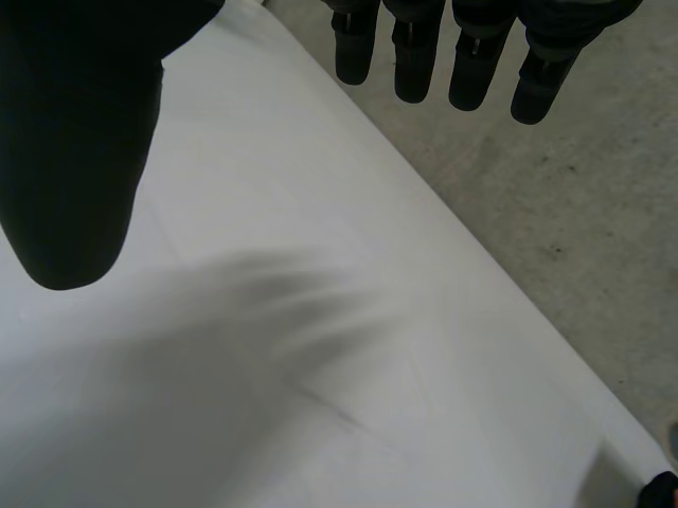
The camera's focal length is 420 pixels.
camera to the spot at pixel [238, 356] distance pls
[meters]
Answer:
0.200 metres
Does the spot at pixel [656, 235] appear deeper in the image than the spot at pixel [154, 204]?
Answer:
Yes
Tell me the distance from the viewpoint to the spot at pixel [104, 451]. [meters]
Answer:
0.138 metres
Can you see whether the spot at pixel [74, 326] or the spot at pixel [482, 387] is farther from the camera?
Answer:
The spot at pixel [482, 387]
What's the distance to the spot at pixel [433, 336] from the camera position? [meters]
Answer:
0.334 metres
